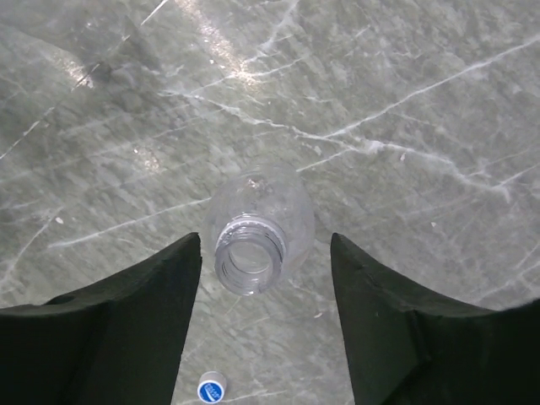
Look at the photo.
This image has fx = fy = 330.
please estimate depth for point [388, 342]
roughly 7.2 cm
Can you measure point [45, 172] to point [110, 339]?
roughly 33.5 cm
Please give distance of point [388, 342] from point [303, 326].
roughly 30.6 cm
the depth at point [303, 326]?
roughly 35.9 cm
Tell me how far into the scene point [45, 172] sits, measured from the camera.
roughly 33.5 cm
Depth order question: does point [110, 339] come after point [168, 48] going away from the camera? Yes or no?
no
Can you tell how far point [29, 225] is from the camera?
roughly 34.5 cm
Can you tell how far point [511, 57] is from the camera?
roughly 31.0 cm
